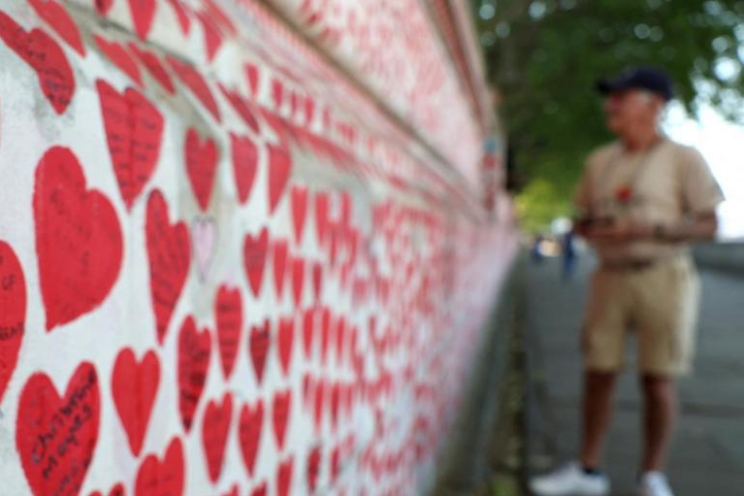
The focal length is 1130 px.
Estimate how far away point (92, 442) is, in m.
2.028
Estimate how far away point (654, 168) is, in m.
4.089
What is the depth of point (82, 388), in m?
2.005
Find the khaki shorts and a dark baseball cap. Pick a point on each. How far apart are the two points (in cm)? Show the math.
Khaki shorts: at (644, 316), depth ≈ 420.0 cm
Dark baseball cap: at (638, 82), depth ≈ 409.5 cm
Gap in the image plane ≈ 85.7 cm
Depth gap = 420.0 − 409.5 = 10.5 cm
Total distance = √(gap in the image plane² + depth gap²) = √(85.7² + 10.5²) = 86.3 cm
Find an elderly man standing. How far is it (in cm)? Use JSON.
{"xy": [637, 282], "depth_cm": 419.8}
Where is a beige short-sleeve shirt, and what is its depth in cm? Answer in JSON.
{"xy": [646, 193], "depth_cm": 408.9}
